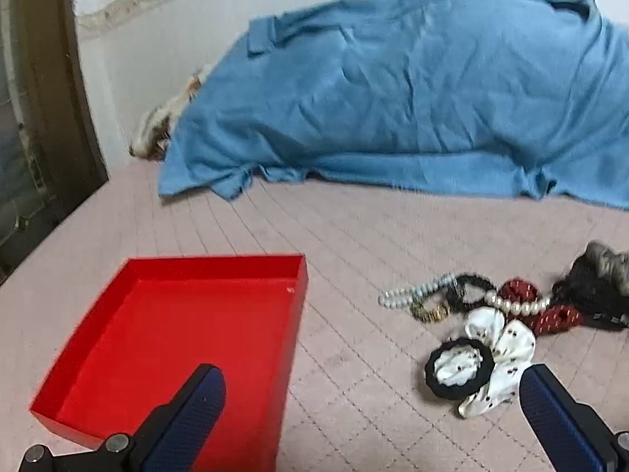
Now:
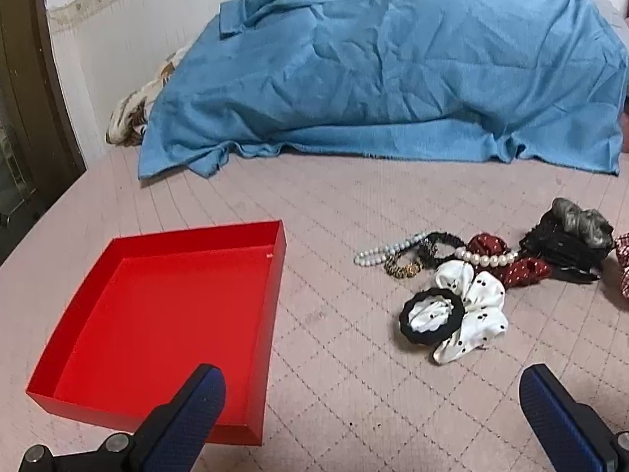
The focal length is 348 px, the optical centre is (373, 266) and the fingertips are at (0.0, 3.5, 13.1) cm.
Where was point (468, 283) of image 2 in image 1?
[498, 332]
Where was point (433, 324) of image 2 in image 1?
[460, 377]
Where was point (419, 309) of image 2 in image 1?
[446, 359]
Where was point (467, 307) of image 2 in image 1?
[496, 358]
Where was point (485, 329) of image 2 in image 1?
[514, 384]
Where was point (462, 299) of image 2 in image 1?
[492, 349]
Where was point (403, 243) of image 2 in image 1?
[431, 284]
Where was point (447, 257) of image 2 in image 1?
[476, 302]
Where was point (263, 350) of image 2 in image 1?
[280, 388]
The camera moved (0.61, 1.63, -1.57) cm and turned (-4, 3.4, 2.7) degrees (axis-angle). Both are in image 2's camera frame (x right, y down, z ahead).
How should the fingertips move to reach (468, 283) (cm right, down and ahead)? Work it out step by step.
In image 1: (498, 332)
Lens distortion: too large to triangulate
Depth ≈ 28.5 cm
Right of the camera = (x - centre x) · depth / focal length = (468 - 373) · 28.5 / 348 = 7.8 cm
Down from the camera = (y - centre y) · depth / focal length = (283 - 266) · 28.5 / 348 = 1.4 cm
Offset = (right, down, depth) - fingertips = (7.8, 1.4, 28.5) - (0.0, 3.5, 13.1) = (7.8, -2.1, 15.4) cm
Between the fingers? no
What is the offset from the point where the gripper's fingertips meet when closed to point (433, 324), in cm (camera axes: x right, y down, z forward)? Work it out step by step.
In image 1: (460, 377)
Lens distortion: too large to triangulate
Depth ≈ 26.1 cm
Right of the camera = (x - centre x) · depth / focal length = (433 - 373) · 26.1 / 348 = 4.5 cm
Down from the camera = (y - centre y) · depth / focal length = (324 - 266) · 26.1 / 348 = 4.4 cm
Offset = (right, down, depth) - fingertips = (4.5, 4.4, 26.1) - (0.0, 3.5, 13.1) = (4.5, 0.9, 13.0) cm
Between the fingers? no
